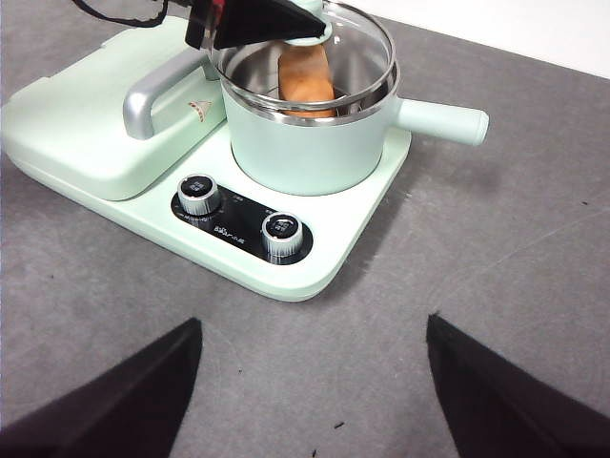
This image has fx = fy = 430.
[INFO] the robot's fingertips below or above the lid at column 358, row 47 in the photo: Below.
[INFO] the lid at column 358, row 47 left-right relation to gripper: Right.
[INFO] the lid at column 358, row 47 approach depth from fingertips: 0.336 meters.
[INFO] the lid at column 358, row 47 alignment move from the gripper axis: Right by 0.043 meters / up by 0.083 meters.
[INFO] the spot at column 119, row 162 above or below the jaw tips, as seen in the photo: Above.
